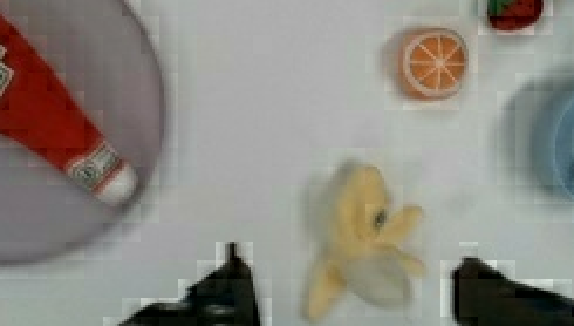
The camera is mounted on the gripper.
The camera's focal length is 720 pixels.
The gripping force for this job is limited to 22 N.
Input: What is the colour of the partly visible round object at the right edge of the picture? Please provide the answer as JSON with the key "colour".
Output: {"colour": "blue"}
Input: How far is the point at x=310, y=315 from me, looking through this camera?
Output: Close to 55.2cm.
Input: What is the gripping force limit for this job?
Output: The gripping force limit for this job is 22 N.
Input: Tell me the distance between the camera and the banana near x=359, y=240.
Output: Roughly 55.3cm from the viewpoint.
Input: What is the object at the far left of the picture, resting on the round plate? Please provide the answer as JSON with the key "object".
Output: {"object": "ketchup bottle"}
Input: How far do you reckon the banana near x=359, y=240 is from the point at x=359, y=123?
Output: It's about 8.9cm.
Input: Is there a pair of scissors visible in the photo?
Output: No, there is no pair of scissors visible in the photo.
